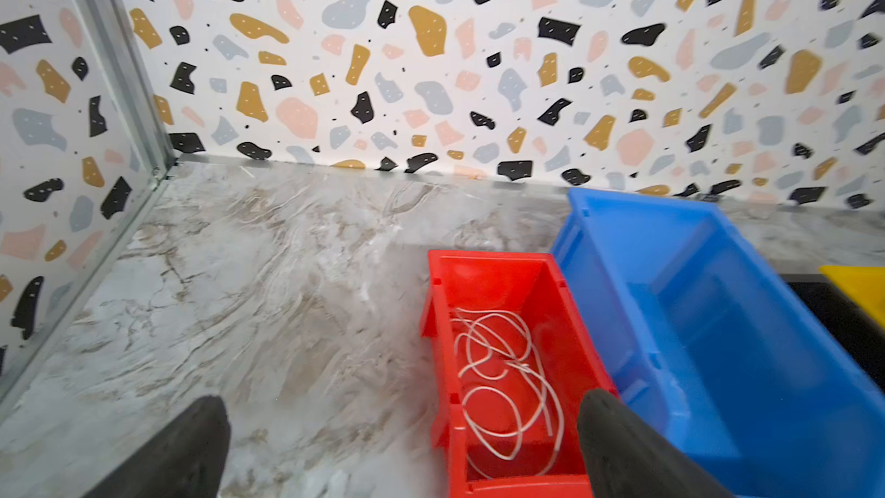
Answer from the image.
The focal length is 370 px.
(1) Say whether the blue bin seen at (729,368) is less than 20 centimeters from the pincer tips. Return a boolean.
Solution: False
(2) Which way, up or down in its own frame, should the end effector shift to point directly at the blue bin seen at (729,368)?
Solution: Down
